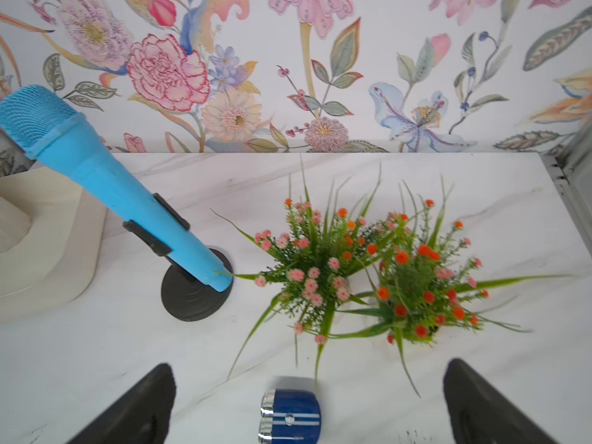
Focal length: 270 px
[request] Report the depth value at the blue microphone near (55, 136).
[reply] around 193 millimeters
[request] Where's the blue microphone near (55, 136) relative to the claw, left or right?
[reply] left
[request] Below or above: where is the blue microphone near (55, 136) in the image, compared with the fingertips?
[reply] above
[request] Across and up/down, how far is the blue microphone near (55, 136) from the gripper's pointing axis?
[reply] left 181 millimeters, up 58 millimeters
